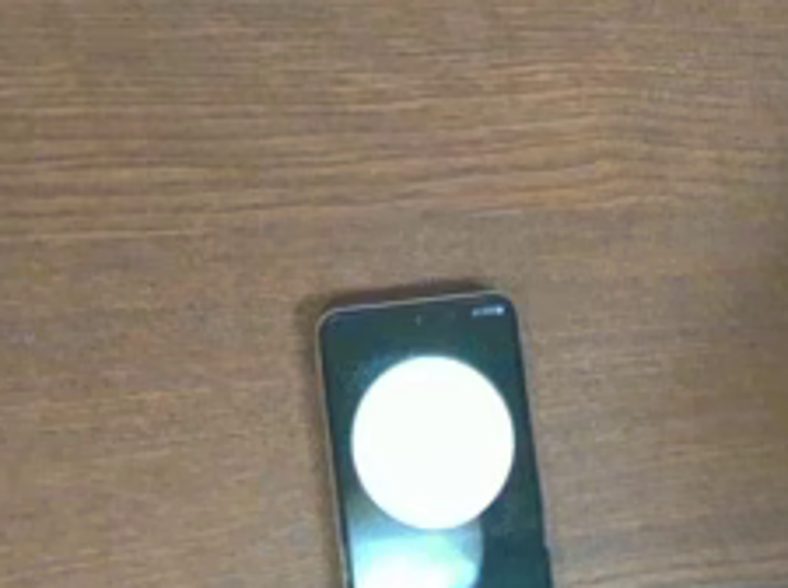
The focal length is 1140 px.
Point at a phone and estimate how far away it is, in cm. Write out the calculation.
Position in the image: (436, 481)
Edge pixels: (345, 563), (543, 541)
Size in pixels = sqrt((543 - 345)^2 + (563 - 541)^2) = 199 px
Physical size ≈ 6.9 cm
Distance = focal length * physical size / size in pixels = 1140 * 6.9 / 199 = 39.5 cm
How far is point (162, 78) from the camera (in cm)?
39.5
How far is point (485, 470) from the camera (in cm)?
38.7
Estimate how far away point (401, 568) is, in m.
0.375
